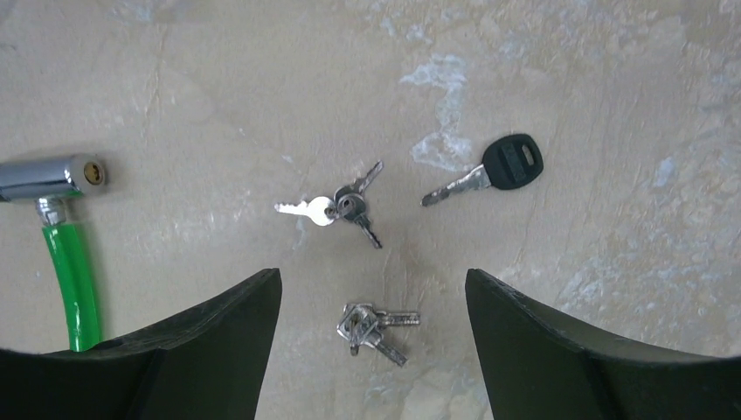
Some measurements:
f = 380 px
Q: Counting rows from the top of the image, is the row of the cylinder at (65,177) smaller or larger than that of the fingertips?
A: Smaller.
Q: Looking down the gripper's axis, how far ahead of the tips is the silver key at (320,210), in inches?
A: Approximately 2.2 in.
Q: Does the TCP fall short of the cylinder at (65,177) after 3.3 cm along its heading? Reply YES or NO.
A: YES.
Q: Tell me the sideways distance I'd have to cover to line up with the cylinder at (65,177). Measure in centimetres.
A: 14.6 cm to the left.
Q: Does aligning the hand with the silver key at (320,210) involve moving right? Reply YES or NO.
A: NO.
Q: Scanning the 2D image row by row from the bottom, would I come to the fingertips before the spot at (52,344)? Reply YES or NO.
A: NO.
